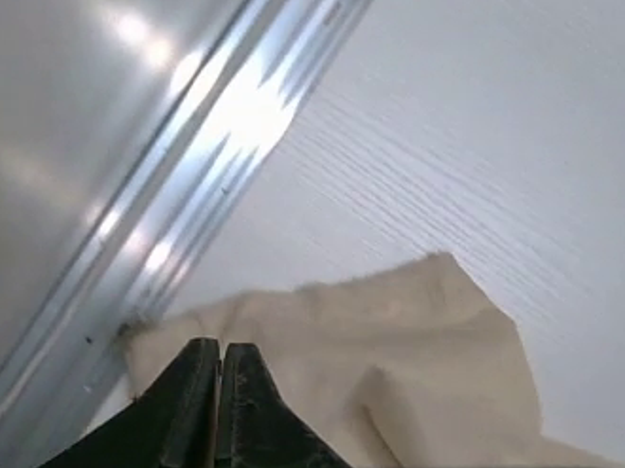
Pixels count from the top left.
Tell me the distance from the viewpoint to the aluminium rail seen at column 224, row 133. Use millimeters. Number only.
435

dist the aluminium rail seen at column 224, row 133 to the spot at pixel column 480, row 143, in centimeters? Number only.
15

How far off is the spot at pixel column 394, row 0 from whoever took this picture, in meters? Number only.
0.45

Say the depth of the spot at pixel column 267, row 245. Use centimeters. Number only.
43

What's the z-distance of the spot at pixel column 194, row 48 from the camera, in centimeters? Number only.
43

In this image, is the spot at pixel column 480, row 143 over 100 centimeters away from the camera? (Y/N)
N.

